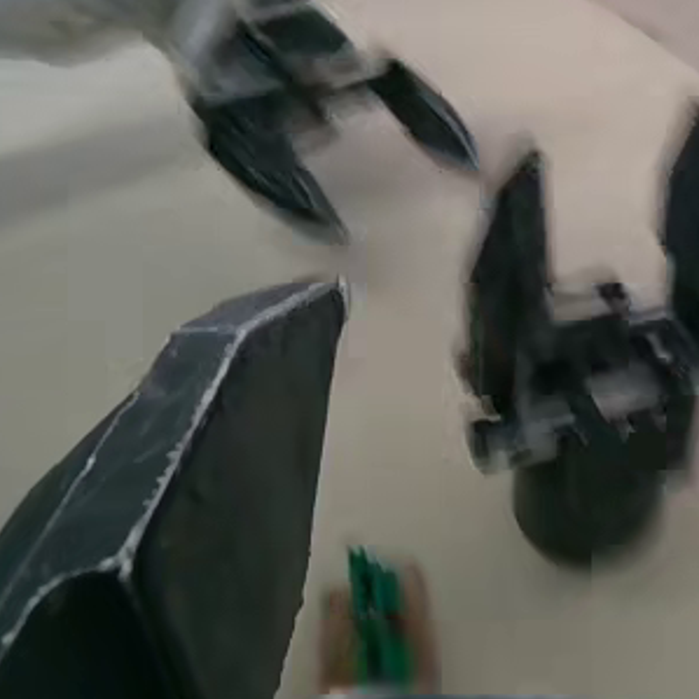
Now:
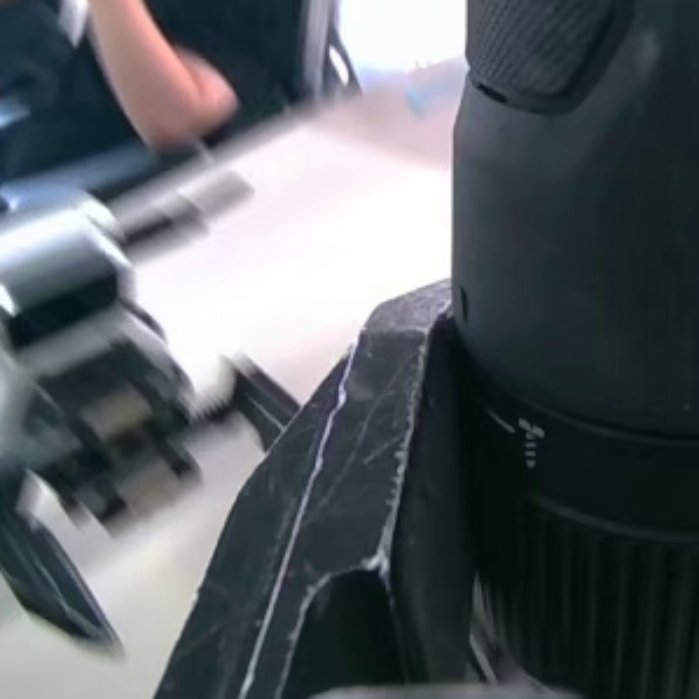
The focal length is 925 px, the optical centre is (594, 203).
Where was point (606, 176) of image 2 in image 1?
moved
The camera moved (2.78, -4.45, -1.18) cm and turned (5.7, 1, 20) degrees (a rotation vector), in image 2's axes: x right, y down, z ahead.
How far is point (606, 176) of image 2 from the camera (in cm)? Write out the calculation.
Match in image 1: it moved, so can't triangulate
Depth by eye ~ 6.4 cm
